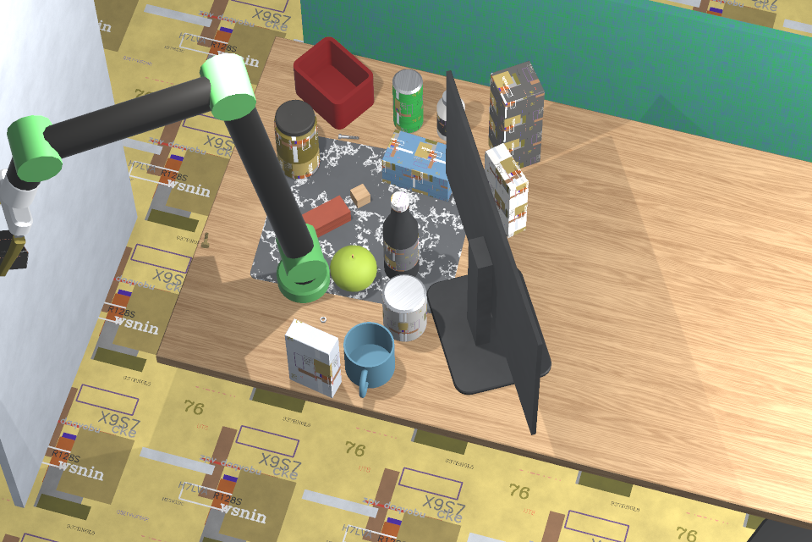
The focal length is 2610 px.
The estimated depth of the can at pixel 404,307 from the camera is 433 cm.
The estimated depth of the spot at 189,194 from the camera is 555 cm.
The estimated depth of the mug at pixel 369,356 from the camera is 441 cm.
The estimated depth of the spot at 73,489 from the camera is 522 cm.
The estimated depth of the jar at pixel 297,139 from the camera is 447 cm.
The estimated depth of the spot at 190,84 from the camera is 389 cm.
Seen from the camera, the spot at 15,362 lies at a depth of 490 cm.
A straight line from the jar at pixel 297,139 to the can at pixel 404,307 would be 37 cm long.
